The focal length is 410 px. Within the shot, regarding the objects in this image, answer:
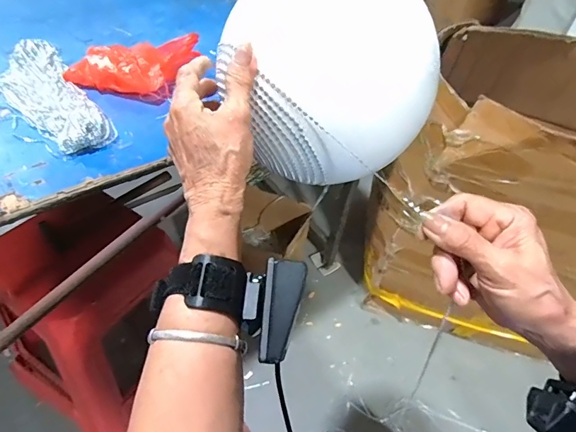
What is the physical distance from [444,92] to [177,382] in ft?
2.83

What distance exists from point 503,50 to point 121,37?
1009mm

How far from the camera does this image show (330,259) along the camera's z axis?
1.40 meters

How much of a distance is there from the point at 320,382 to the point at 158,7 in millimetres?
1068

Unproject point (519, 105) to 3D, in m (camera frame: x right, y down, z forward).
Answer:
(0.709, -0.337, 1.265)

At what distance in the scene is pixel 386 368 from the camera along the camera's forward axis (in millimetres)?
1190

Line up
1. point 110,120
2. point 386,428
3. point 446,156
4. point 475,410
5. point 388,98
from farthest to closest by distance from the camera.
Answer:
1. point 475,410
2. point 386,428
3. point 446,156
4. point 110,120
5. point 388,98

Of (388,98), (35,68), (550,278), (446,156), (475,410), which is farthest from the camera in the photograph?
(475,410)

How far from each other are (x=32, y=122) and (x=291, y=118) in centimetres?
56.0

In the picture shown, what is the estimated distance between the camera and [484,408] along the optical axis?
1169mm

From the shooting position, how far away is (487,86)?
4.022 feet

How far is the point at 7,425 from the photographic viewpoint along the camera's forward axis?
3.232 feet

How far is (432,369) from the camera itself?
4.063 ft

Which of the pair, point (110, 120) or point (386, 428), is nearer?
point (110, 120)

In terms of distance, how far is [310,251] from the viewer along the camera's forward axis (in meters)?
1.46

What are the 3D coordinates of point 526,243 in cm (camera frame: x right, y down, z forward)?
(15.6, 1.8, 27.1)

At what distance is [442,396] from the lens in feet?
3.94

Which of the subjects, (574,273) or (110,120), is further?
(574,273)

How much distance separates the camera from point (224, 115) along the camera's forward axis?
0.28m

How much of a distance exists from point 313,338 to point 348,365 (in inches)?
4.87

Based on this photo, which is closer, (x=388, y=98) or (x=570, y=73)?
(x=388, y=98)

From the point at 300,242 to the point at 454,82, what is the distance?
2.315 feet

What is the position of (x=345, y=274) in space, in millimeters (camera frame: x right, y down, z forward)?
(194, 196, 1390)
